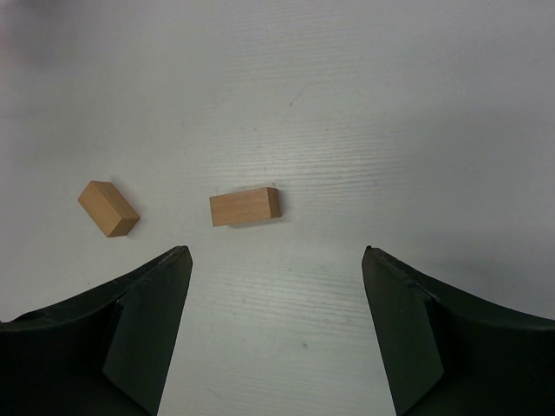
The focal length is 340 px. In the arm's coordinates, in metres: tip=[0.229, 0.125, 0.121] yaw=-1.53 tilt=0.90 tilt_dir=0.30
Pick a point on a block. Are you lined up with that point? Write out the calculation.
Block: pixel (101, 198)
Where the gripper would land if lowered straight down: (325, 234)
Offset right in the image: about -0.198 m
Offset up in the image: about 0.029 m
Image right, in the arm's axes = (cos(yaw), sin(yaw)) = (cos(-1.53), sin(-1.53)) = (0.041, -0.999)
Image up, in the arm's axes = (-sin(yaw), cos(yaw)) = (0.999, 0.041)
Move = offset right * image right + offset up * image up = -0.198 * (0.041, -0.999) + 0.029 * (0.999, 0.041) = (0.021, 0.199) m
Goal = tip + move = (0.229, 0.125) + (0.021, 0.199) = (0.250, 0.324) m
Distance to move = sqrt(0.021^2 + 0.199^2) = 0.200 m
Lined up (within 0.02 m)? 0.200 >= 0.02, so no
